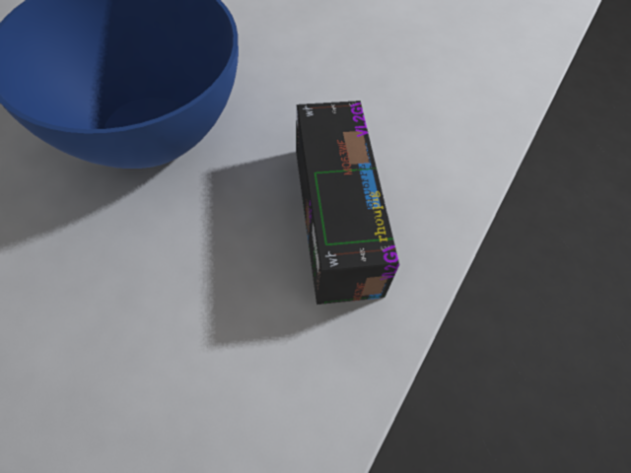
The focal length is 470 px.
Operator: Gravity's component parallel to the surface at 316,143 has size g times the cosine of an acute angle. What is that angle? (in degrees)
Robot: 90°
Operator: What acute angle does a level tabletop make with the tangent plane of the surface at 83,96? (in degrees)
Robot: 52°
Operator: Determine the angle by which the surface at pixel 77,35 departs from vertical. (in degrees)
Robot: 22°
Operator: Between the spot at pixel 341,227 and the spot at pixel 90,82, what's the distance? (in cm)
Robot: 23.9 centimeters
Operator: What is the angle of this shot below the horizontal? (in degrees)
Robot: 60°
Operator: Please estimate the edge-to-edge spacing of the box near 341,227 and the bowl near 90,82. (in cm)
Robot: 4.4 centimeters
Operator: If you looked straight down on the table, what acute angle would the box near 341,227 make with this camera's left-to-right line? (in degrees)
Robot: 83°
